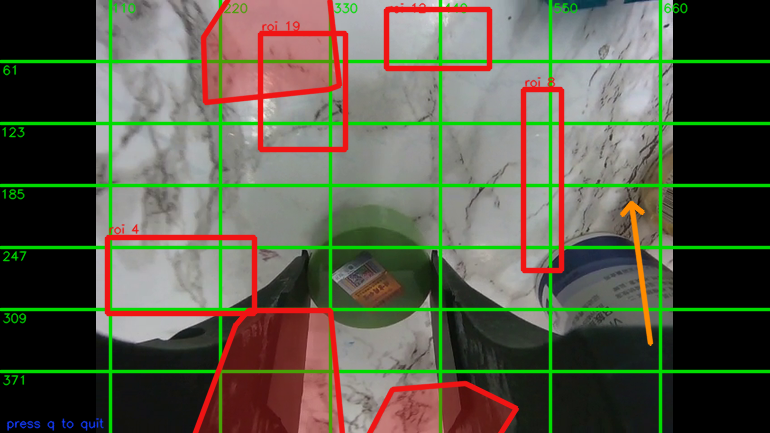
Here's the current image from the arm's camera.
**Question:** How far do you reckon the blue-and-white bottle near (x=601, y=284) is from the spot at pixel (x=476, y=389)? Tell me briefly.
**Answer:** roughly 0.091 meters

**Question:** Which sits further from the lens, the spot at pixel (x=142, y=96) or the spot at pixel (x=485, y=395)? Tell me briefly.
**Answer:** Looks like the spot at pixel (x=142, y=96).

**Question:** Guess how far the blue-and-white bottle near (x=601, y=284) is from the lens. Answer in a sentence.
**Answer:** The camera is 0.132 meters from the blue-and-white bottle near (x=601, y=284).

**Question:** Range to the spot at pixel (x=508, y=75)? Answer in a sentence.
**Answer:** The spot at pixel (x=508, y=75) sits about 0.129 meters away.

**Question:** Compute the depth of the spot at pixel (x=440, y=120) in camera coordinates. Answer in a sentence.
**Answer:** The spot at pixel (x=440, y=120) sits about 0.135 meters away.

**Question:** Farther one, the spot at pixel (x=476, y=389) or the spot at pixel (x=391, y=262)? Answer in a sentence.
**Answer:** I'd go with the spot at pixel (x=391, y=262).

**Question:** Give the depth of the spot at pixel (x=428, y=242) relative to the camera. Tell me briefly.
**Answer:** Around 0.158 meters.

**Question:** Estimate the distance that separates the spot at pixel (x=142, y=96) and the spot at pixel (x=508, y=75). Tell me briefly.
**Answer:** Somewhere around 0.135 meters.

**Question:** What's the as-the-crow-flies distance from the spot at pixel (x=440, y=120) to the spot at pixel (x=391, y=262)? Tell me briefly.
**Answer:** 0.057 meters

